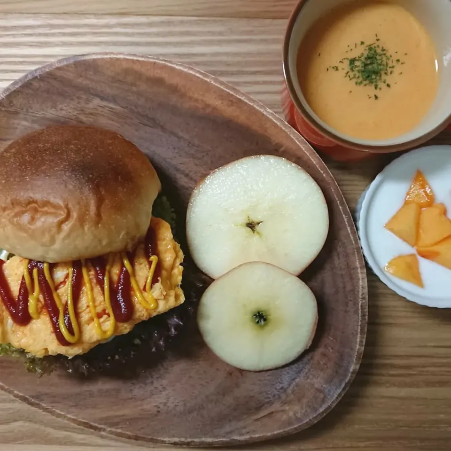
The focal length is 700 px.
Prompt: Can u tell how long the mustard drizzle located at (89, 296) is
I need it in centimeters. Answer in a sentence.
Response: My estimate is 6.2 cm.

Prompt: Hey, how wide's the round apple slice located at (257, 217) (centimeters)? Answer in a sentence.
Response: It measures about 8.0 cm.

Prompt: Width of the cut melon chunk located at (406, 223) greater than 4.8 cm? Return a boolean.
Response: False

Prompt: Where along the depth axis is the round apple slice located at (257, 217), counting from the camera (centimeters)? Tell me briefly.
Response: Somewhere near 39.9 cm.

